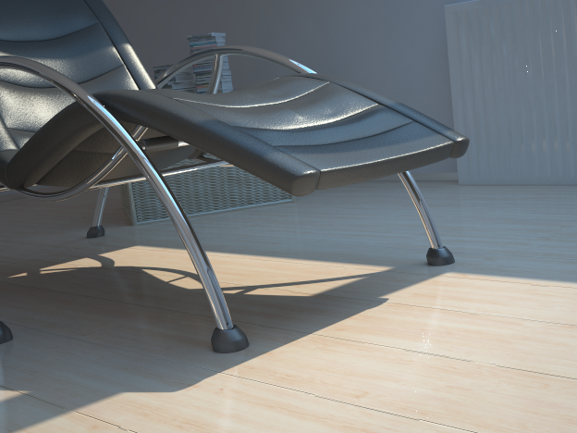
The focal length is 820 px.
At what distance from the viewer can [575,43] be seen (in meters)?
3.19

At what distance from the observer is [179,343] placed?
1.77 metres

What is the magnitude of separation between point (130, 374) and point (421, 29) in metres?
2.69

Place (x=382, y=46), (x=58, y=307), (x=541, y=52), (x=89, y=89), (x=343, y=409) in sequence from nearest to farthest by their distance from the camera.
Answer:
1. (x=343, y=409)
2. (x=58, y=307)
3. (x=89, y=89)
4. (x=541, y=52)
5. (x=382, y=46)

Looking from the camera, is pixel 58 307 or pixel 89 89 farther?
pixel 89 89

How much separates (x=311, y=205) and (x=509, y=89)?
982mm

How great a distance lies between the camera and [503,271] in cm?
204

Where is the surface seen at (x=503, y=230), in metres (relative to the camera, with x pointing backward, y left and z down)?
(-2.55, -0.68, 0.05)

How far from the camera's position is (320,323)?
5.86 feet

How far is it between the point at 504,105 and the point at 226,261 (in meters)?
1.54

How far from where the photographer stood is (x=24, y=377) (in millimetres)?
1666

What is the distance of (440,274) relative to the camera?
2089mm

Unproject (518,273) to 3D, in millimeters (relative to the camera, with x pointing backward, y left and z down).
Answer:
(-2002, -570, 141)

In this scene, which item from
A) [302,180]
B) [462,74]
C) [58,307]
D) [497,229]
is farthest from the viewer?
[462,74]

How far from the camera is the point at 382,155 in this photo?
1784 millimetres

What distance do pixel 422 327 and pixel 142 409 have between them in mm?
587

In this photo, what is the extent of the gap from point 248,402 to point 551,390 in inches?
19.5

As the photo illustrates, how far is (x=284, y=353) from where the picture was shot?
1.61 m

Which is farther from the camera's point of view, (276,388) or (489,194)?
(489,194)

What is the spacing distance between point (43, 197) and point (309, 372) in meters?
1.06

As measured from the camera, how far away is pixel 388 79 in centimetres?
402

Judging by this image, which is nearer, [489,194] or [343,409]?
[343,409]

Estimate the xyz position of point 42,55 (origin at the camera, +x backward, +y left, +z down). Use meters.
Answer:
(-2.74, 0.80, -0.53)
